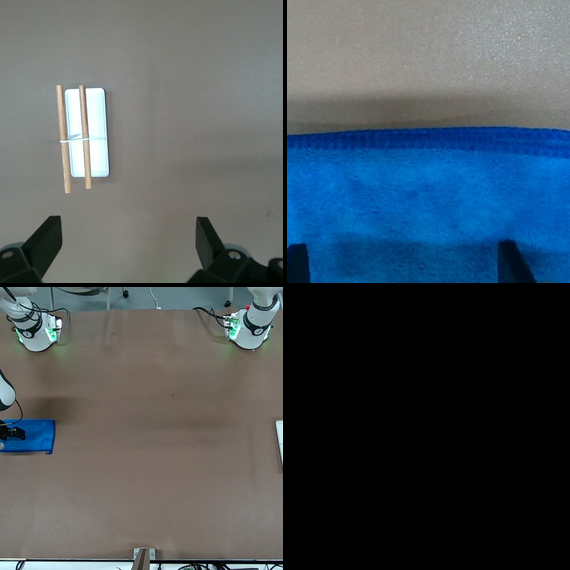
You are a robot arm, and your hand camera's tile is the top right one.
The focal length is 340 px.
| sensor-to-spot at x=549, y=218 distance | 146 millimeters. |
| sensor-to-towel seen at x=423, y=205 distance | 150 millimeters. |
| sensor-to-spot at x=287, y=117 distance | 155 millimeters. |
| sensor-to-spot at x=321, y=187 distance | 154 millimeters. |
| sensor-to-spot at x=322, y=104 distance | 152 millimeters. |
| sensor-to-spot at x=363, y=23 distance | 145 millimeters. |
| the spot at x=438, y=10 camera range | 141 millimeters. |
